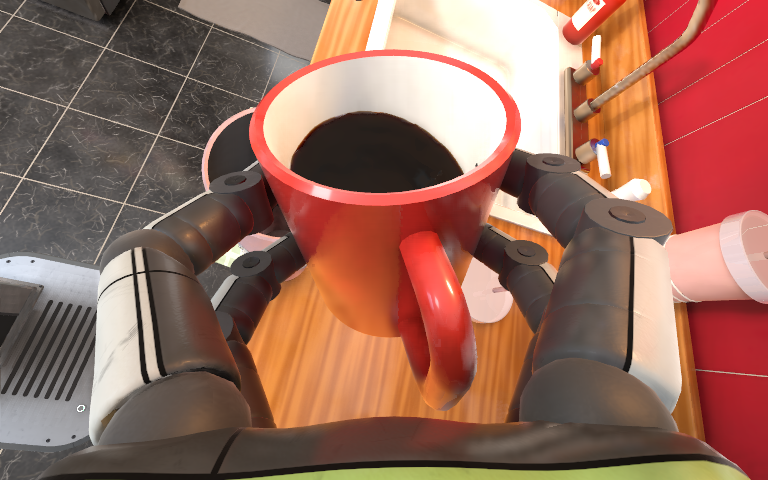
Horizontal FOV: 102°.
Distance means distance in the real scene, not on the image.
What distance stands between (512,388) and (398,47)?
0.793 meters

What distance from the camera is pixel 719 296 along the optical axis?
14.44 inches

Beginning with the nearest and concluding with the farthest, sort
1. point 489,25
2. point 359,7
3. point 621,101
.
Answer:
point 359,7 < point 621,101 < point 489,25

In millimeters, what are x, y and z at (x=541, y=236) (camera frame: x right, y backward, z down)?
(285, -568, -6)

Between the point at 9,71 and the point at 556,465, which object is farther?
the point at 9,71

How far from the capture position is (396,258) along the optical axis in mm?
90

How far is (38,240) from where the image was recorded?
41.82 inches

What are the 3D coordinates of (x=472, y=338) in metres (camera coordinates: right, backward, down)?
(0.020, -0.070, 0.022)

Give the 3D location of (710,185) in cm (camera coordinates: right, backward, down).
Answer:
(52.9, -50.9, -8.8)

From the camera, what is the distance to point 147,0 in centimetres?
140.8

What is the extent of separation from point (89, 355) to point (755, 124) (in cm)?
147.1

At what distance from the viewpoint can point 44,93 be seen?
118.3 centimetres

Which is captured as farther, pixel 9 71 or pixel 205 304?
pixel 9 71

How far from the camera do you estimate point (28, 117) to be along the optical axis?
3.762ft

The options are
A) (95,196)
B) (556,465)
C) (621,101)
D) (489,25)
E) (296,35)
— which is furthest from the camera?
(296,35)

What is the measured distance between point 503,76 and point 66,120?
1.563 metres

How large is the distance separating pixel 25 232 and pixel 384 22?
53.27 inches

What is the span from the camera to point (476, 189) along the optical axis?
3.04 inches

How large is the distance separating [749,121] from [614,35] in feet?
1.342

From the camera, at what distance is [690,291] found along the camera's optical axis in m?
0.384

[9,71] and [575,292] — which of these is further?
[9,71]

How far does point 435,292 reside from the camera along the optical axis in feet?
0.231

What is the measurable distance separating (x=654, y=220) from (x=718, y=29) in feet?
2.667
